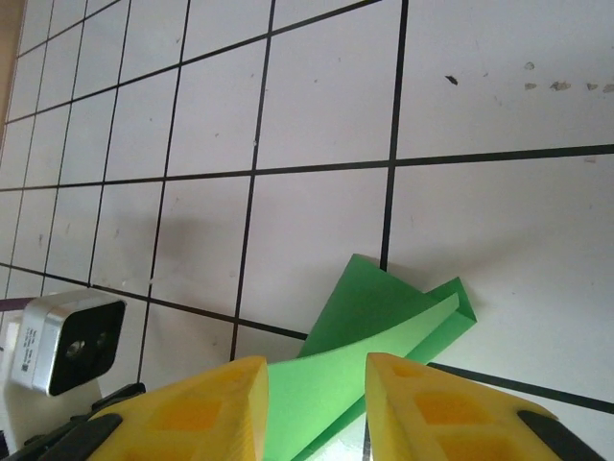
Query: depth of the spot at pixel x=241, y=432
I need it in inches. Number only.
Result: 2.6
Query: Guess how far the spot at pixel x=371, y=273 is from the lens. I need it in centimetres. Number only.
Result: 19.9
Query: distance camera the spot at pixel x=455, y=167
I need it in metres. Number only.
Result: 0.184
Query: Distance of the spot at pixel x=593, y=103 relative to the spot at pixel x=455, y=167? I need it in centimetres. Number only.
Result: 5.9
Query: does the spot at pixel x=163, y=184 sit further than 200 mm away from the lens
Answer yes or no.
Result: Yes.
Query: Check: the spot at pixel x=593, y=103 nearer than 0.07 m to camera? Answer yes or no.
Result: No.
